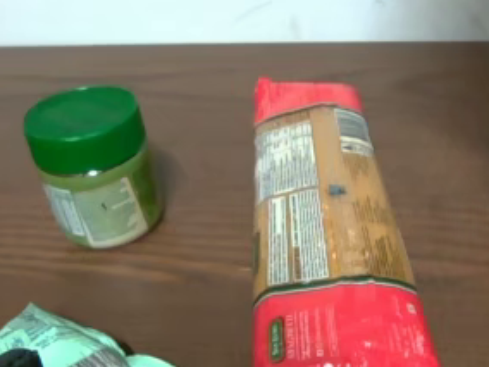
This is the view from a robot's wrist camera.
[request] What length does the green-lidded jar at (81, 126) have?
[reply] Best guess, 0.098m.
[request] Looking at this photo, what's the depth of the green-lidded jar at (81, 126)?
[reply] I'd say 0.316m.
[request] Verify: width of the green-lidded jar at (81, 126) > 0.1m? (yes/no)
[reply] No.
